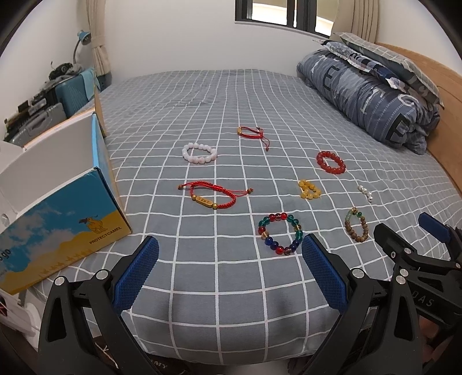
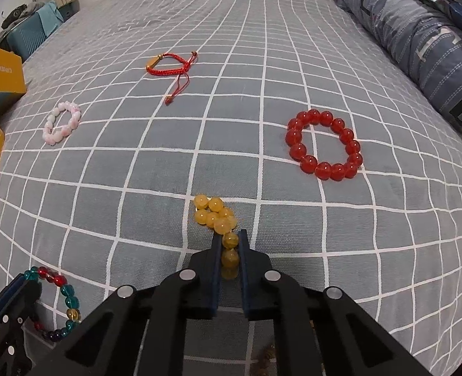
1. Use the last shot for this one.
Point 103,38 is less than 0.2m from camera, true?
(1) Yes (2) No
2
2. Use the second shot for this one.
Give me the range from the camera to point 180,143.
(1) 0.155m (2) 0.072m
1
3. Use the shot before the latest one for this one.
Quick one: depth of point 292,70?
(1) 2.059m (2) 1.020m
2
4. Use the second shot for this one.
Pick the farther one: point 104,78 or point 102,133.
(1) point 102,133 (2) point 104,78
2
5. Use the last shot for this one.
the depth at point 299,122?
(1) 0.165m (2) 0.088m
1
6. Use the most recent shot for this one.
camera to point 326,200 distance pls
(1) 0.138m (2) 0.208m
1
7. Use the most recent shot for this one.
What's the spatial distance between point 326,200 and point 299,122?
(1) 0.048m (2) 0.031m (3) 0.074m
3
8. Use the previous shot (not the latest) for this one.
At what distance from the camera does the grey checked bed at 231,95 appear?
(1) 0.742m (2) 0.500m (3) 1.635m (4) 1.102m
1
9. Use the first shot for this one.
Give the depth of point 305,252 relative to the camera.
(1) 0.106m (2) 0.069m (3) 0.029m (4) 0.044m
1
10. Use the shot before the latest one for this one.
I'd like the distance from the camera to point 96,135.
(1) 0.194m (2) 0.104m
1
